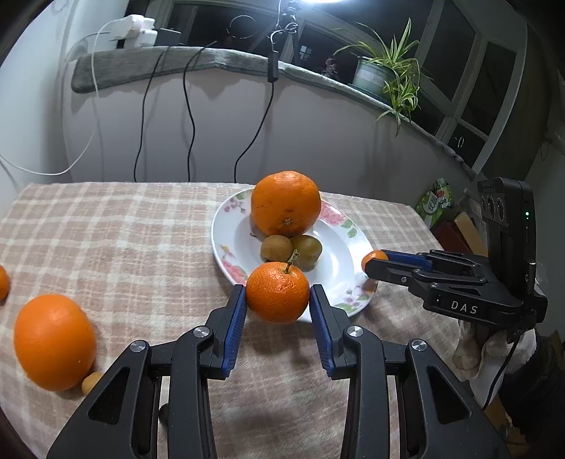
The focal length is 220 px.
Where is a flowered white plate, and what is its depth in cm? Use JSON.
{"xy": [350, 290], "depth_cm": 20.1}
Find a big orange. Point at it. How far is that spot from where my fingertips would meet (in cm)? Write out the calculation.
Where the fingertips would meet: at (278, 291), depth ≈ 13.1 cm
Big orange: at (285, 200), depth ≈ 20.1 cm
Ahead = object depth − fingertip depth = 20.1 − 13.1 = 7.0 cm
Right of the fingertips ≈ 0.7 cm
Down from the fingertips ≈ -6.7 cm
Straight-line distance = √(ahead² + right² + down²) = √(7.0² + 0.7² + (-6.7)²) = 9.7 cm
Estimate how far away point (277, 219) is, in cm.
20.8
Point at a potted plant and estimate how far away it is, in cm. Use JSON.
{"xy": [389, 75], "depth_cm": 40.6}
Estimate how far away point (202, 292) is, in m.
0.18
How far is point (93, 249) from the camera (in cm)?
16.2
